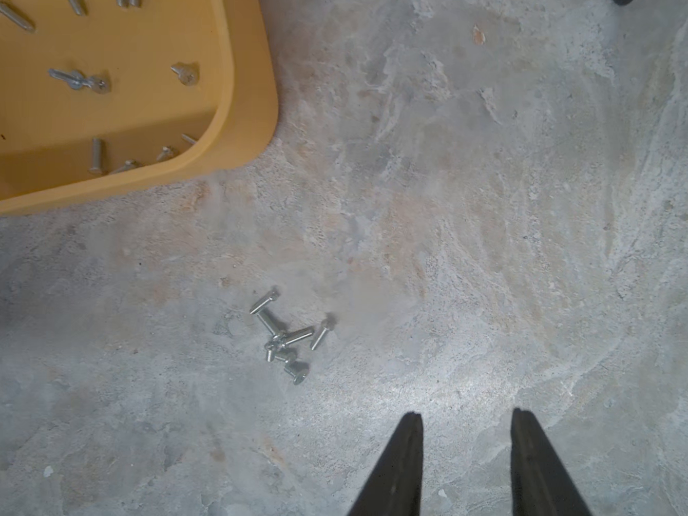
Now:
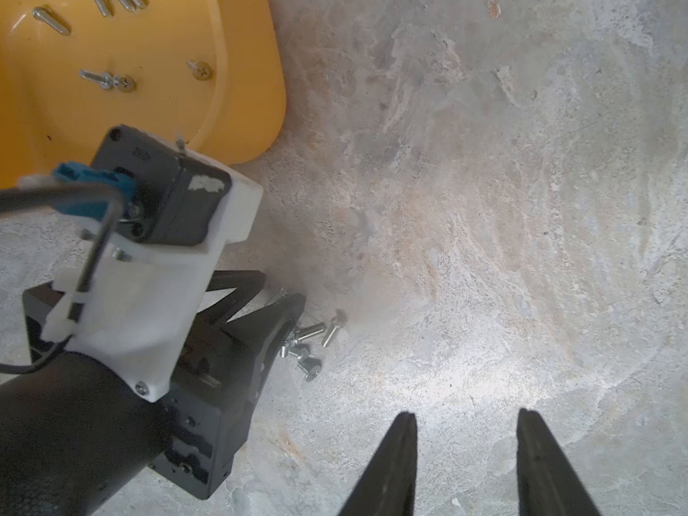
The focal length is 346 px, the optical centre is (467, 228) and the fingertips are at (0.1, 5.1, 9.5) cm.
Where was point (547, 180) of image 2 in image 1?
[526, 190]
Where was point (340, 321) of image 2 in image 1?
[329, 324]
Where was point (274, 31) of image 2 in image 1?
[268, 41]
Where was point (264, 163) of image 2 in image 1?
[252, 169]
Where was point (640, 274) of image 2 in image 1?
[606, 273]
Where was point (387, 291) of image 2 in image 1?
[377, 293]
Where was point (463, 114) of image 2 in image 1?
[450, 129]
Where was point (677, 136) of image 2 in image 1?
[635, 154]
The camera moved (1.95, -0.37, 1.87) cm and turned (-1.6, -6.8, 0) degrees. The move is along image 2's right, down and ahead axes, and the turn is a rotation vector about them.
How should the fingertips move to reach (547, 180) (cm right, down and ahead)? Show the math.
Same point in image 1: (526, 190)
Lens distortion: small
Without the rotation = (526, 190) rotated by (1.6, 6.8, 0) degrees = (570, 179)
Shift in x = 570 − 547 = 23 px
Pixels from centre = 570 − 467 = 103 px
Depth = (focal length × move right − pixels from centre × move ahead) / shift = (346 × 1.95 − 103 × 1.87) / 23 = (674.7 − 192.61) / 23 = 482.09 / 23 = 21.0 cm
Right of the camera ≈ 4.9 cm
Down from the camera ≈ -2.7 cm
Offset = (right, down, depth) − fingertips = (4.9, -2.7, 21.0) − (0.1, 5.1, 9.5) = (4.8, -7.8, 11.5) cm
Would closing now pinch that exact spot? no
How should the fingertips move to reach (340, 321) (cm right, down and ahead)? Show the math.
Same point in image 1: (329, 324)
Lens distortion: small
Without the rotation = (329, 324) rotated by (1.6, 6.8, 0) degrees = (375, 310)
Shift in x = 375 − 340 = 35 px
Pixels from centre = 375 − 467 = -92 px
Depth = (focal length × move right − pixels from centre × move ahead) / shift = (346 × 1.95 − (-92) × 1.87) / 35 = (674.7 − (-172.04)) / 35 = 846.74 / 35 = 24.2 cm
Right of the camera ≈ -8.8 cm
Down from the camera ≈ 6.0 cm
Offset = (right, down, depth) − fingertips = (-8.8, 6.0, 24.2) − (0.1, 5.1, 9.5) = (-8.9, 0.9, 14.7) cm
Would closing now pinch that exact spot? no
